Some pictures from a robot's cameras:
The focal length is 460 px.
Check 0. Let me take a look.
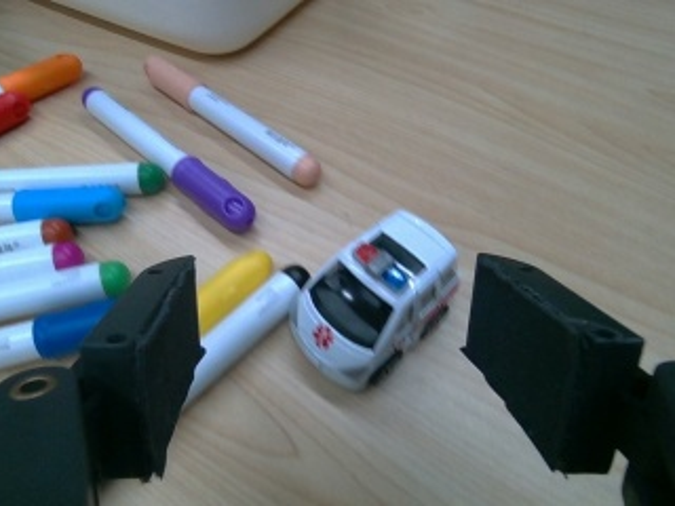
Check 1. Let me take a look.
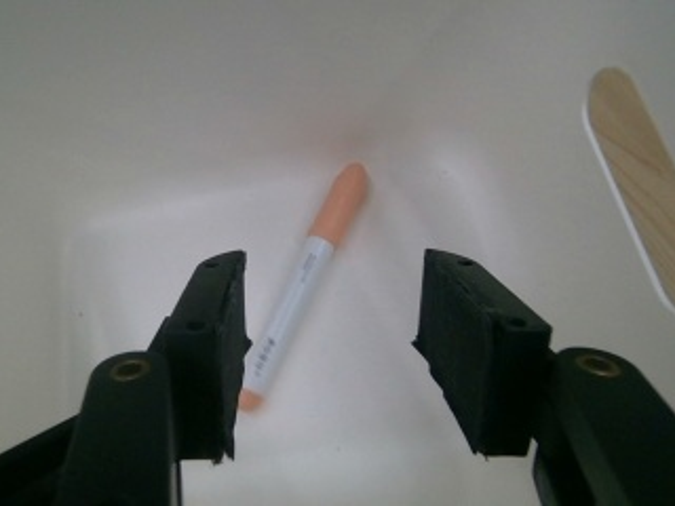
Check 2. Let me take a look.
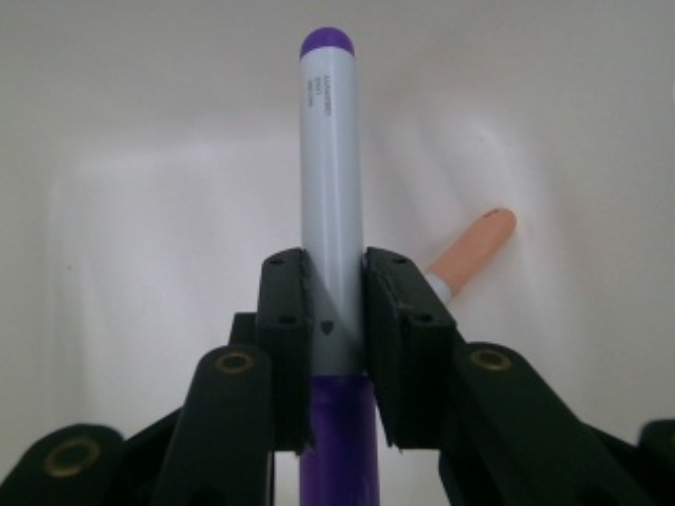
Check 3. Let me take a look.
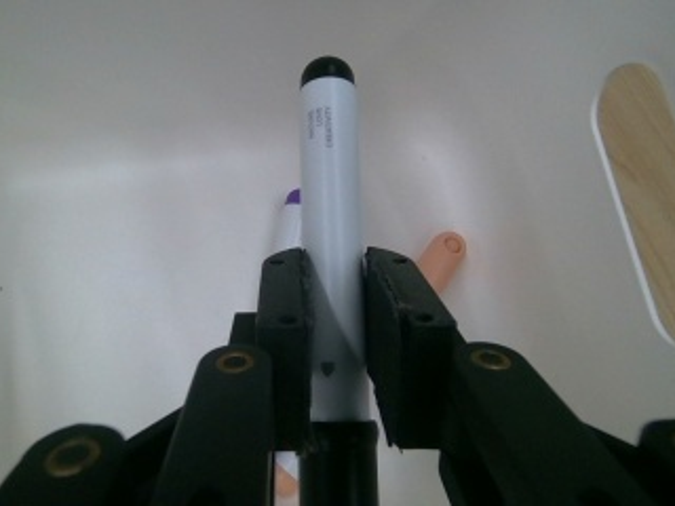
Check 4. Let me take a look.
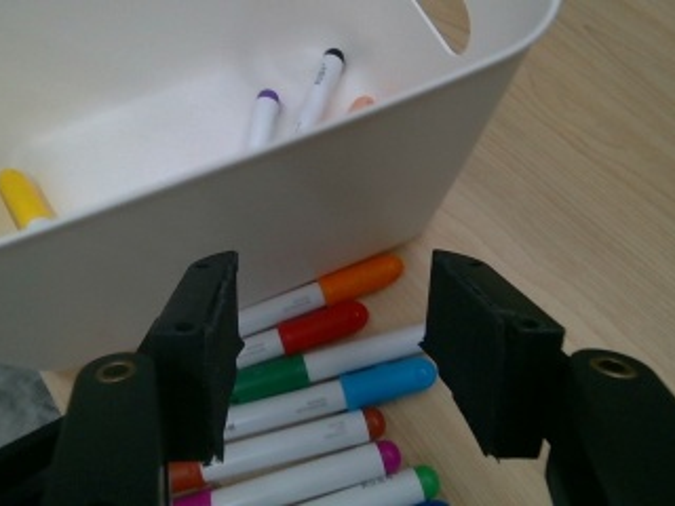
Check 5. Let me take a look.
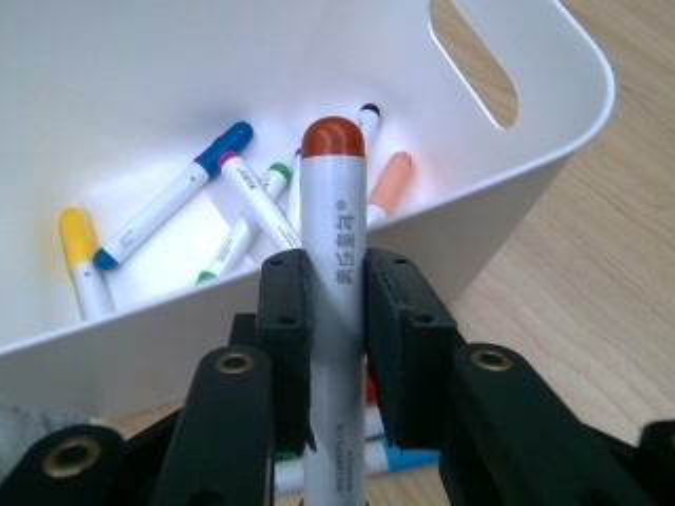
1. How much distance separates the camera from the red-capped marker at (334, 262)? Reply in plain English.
Around 10.2 cm.
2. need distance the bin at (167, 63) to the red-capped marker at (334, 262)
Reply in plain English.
About 21.4 cm apart.
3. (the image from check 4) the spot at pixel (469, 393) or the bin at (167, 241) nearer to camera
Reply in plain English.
That would be the spot at pixel (469, 393).
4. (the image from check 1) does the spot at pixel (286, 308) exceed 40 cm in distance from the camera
no
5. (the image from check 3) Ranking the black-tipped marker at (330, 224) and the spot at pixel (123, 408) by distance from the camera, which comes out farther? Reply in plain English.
I'd go with the spot at pixel (123, 408).
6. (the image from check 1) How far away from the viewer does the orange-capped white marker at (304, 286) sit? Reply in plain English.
About 23.8 cm from the camera.
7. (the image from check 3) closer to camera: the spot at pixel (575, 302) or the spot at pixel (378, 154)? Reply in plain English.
The spot at pixel (575, 302), I think.
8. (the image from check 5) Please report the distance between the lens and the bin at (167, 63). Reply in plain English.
Depth: 25.6 cm.
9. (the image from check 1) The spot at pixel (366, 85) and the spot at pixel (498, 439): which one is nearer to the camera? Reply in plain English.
The spot at pixel (498, 439) is nearer.
